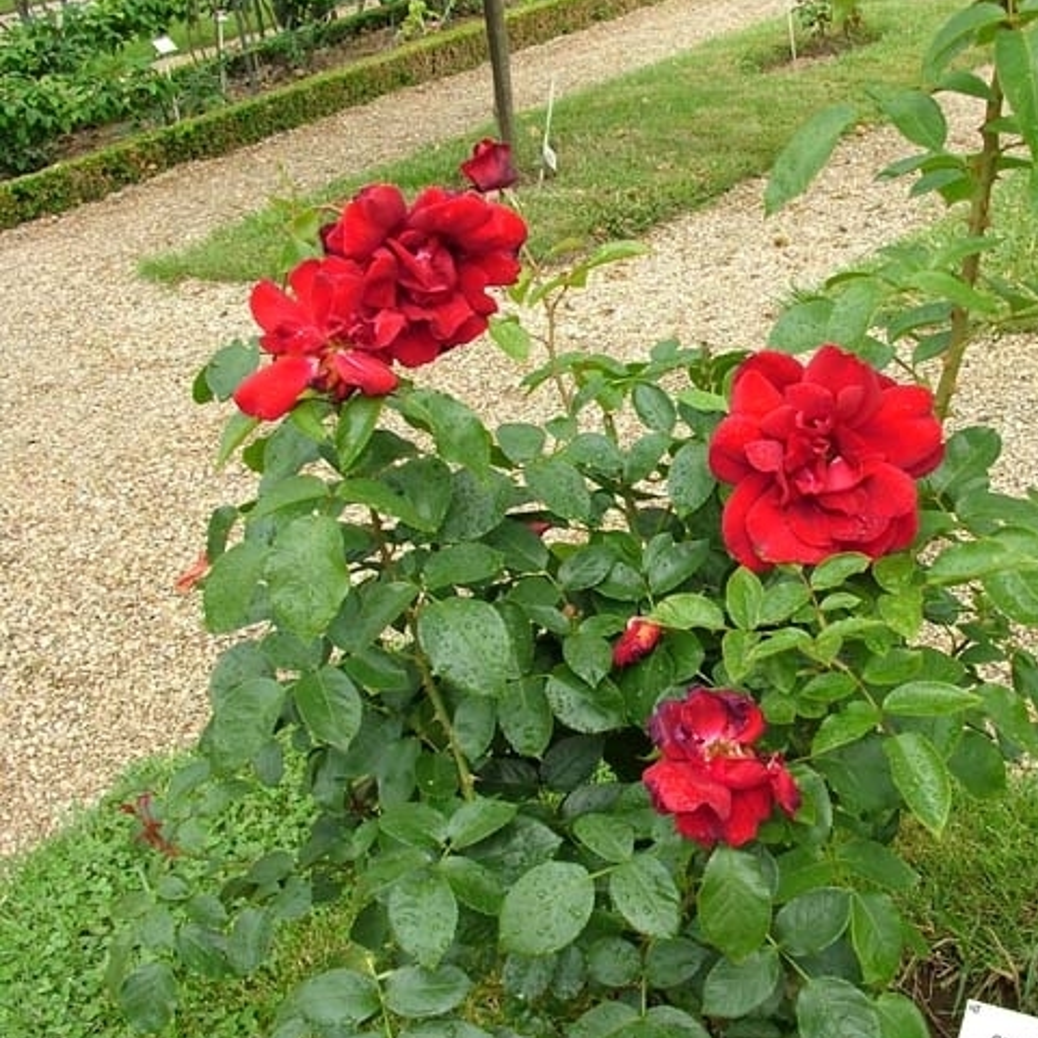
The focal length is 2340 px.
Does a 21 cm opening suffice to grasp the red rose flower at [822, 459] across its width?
Yes.
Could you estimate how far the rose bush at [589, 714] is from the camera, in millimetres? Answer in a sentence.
The rose bush at [589, 714] is at a depth of 1225 mm.
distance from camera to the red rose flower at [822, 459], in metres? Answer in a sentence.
The red rose flower at [822, 459] has a depth from the camera of 1.097 m.
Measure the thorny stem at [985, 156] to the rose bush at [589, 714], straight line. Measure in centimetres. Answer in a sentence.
The thorny stem at [985, 156] and the rose bush at [589, 714] are 38.9 cm apart.
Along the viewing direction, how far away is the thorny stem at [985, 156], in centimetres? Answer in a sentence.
The z-distance from the camera to the thorny stem at [985, 156] is 131.4 cm.
